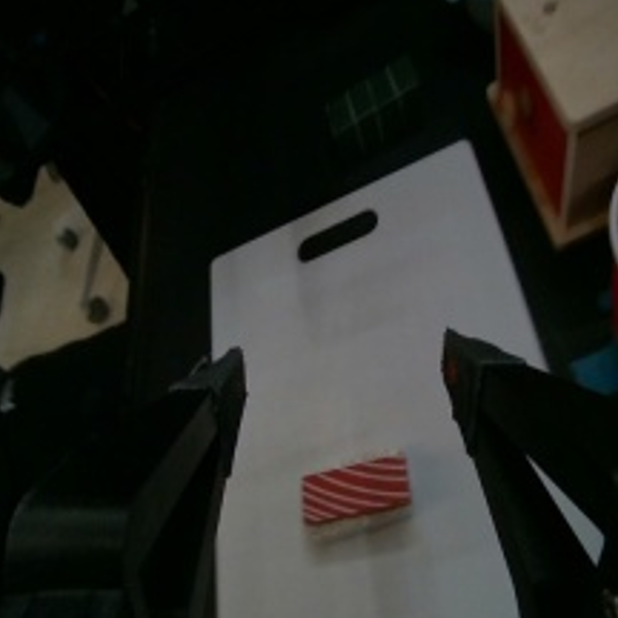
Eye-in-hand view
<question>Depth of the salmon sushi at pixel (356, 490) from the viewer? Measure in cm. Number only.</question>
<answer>31.1</answer>
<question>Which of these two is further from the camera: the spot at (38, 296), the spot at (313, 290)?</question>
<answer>spot at (38, 296)</answer>
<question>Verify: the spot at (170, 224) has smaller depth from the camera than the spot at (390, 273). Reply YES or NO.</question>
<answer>NO</answer>
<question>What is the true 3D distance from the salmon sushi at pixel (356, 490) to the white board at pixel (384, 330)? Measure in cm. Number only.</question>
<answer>10.9</answer>
